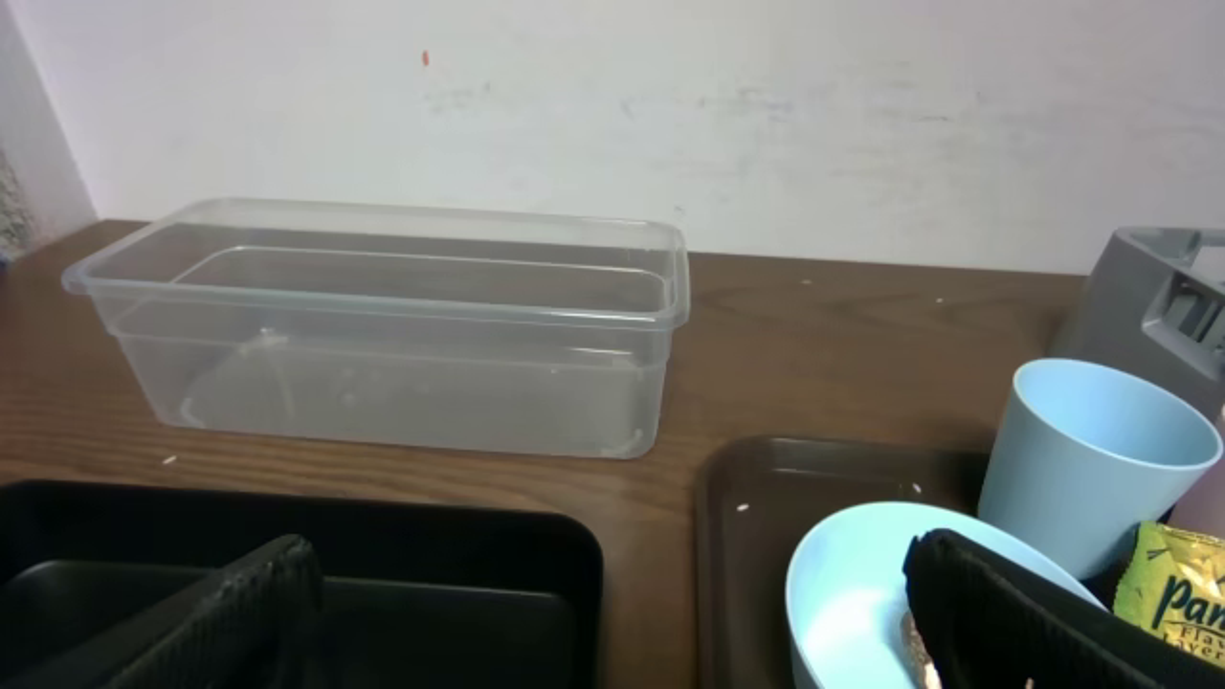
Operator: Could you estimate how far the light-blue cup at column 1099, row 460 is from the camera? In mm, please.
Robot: 245mm
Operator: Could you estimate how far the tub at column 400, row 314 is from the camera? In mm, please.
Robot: 304mm
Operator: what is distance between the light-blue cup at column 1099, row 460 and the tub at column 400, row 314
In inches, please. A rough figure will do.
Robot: 12in
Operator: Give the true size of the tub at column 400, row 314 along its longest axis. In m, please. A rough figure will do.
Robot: 0.29m
